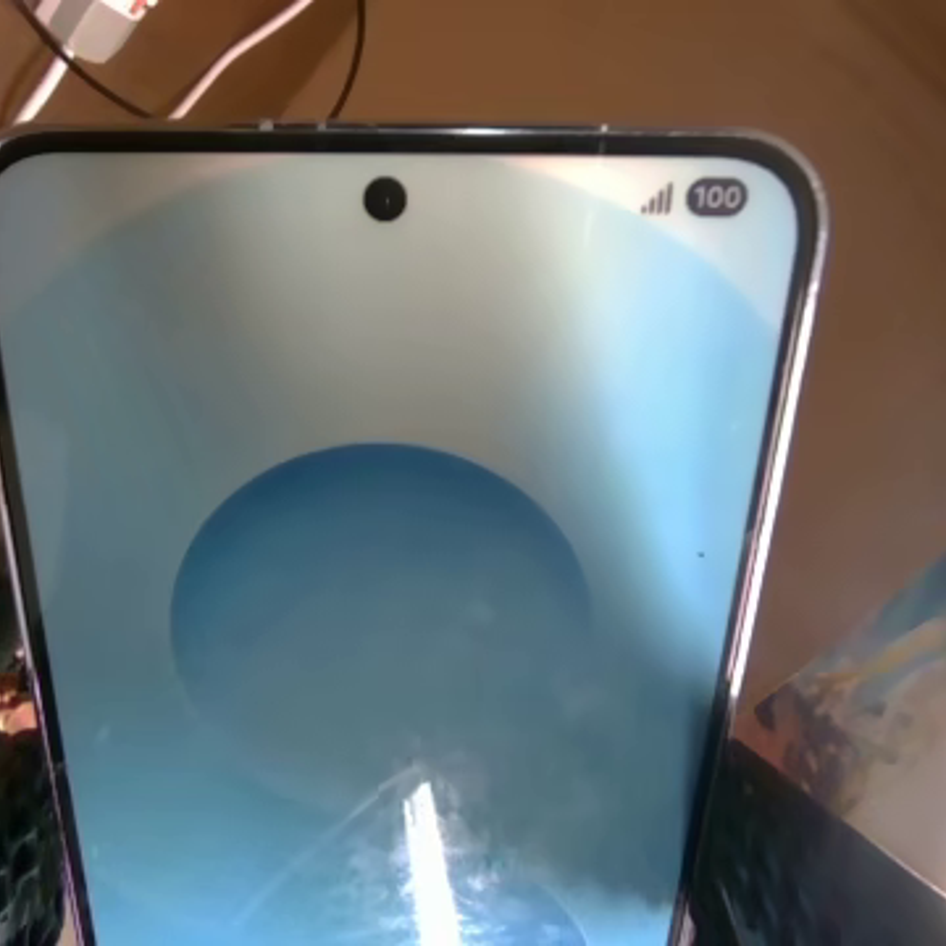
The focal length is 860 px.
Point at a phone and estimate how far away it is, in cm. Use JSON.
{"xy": [392, 358], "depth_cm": 7.3}
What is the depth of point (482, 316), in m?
0.07
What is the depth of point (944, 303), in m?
0.74
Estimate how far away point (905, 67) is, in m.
0.69
